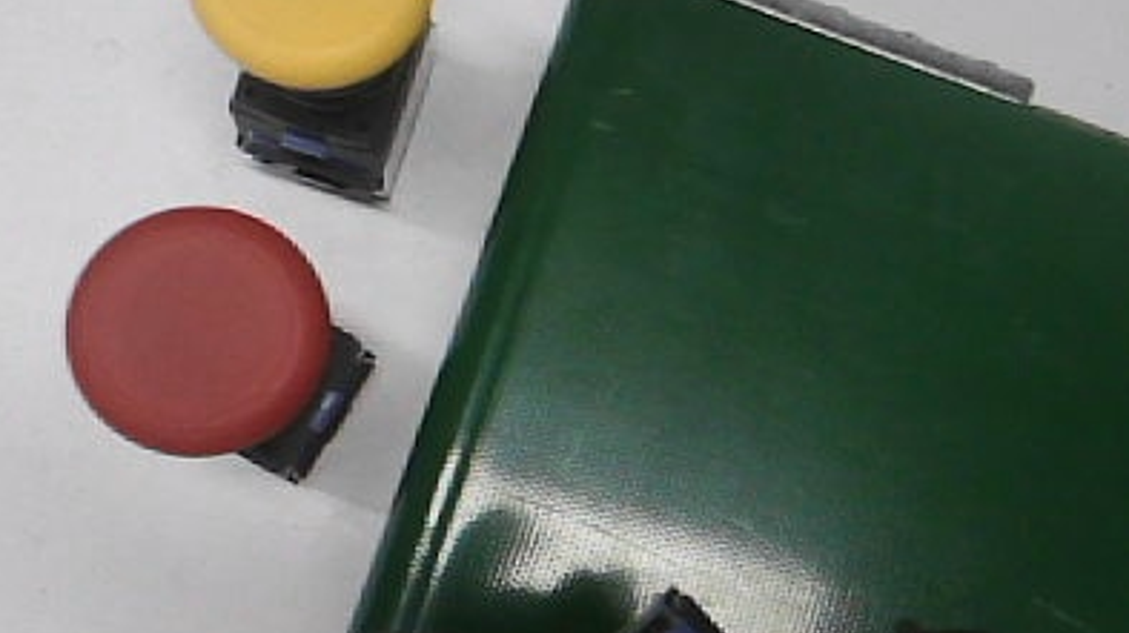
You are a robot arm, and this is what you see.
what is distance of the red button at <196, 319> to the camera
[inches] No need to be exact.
8 in

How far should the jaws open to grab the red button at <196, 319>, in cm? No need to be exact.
4 cm

